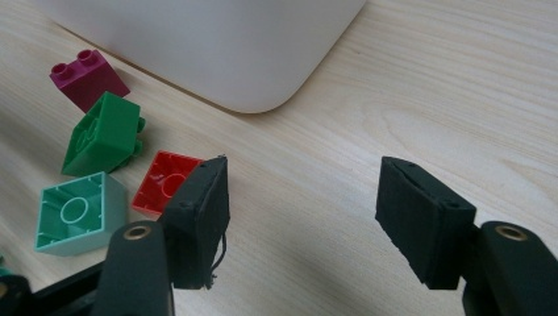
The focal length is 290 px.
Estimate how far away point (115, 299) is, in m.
0.047
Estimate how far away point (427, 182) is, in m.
0.080
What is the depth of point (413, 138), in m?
0.168
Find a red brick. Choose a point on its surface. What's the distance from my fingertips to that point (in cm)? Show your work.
Where the fingertips would meet: at (301, 174), depth ≈ 11.2 cm
Red brick: at (165, 181), depth ≈ 13.9 cm
Ahead = object depth − fingertip depth = 13.9 − 11.2 = 2.7 cm
Right of the fingertips ≈ -6.4 cm
Down from the fingertips ≈ 0.5 cm
Total distance = √(ahead² + right² + down²) = √(2.7² + (-6.4)² + 0.5²) = 7.0 cm
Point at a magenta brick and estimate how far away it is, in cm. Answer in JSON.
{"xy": [88, 79], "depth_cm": 17.4}
